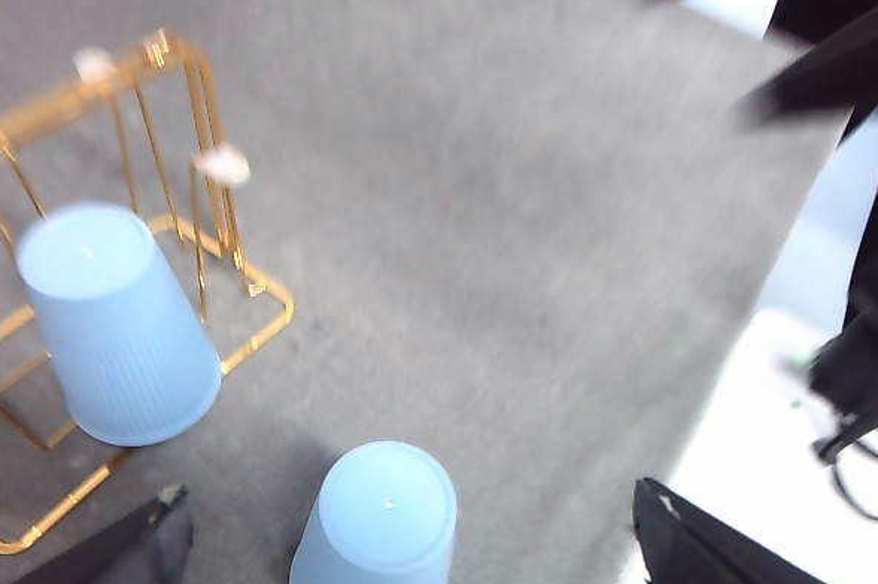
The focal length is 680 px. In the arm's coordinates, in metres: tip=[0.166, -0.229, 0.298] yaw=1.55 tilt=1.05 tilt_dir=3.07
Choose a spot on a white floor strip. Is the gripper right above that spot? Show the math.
White floor strip: pixel (807, 431)
Going straight down, the gripper lands: below the picture
Gap right in the picture ≈ 0.294 m
Gap up in the picture ≈ 0.195 m
Picture right, in the arm's axes = (cos(yaw), sin(yaw)) = (cos(1.55), sin(1.55)) = (0.021, 1.000)
Picture up, in the arm's axes = (-sin(yaw), cos(yaw)) = (-1.000, 0.021)
Move = gap right · picture right + gap up · picture up = 0.294 · (0.021, 1.000) + 0.195 · (-1.000, 0.021) = (-0.189, 0.298) m
Goal = tip + move = (0.166, -0.229) + (-0.189, 0.298) = (-0.023, 0.069) m
Length of the move = √((-0.189)² + 0.298²) = 0.353 m
Lined up (within 0.02 m)? 0.353 ≥ 0.02, so no
